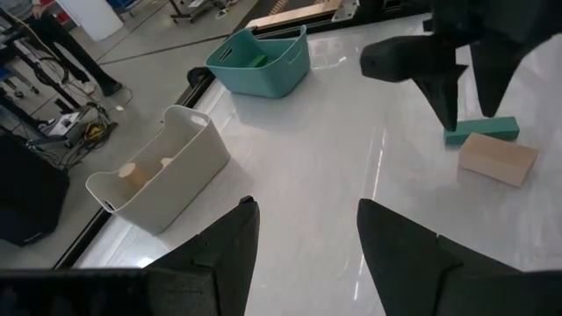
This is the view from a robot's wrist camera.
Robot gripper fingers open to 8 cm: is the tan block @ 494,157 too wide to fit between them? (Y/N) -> N.
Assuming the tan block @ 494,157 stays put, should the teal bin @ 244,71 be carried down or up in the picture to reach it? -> Down.
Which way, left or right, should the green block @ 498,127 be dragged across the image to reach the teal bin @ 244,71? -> Left.
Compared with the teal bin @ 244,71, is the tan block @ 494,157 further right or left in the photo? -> Right.
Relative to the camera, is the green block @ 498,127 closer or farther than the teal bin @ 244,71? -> Closer.
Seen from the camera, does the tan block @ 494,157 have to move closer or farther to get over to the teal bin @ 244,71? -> Farther.
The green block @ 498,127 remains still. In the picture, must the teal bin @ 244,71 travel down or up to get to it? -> Down.
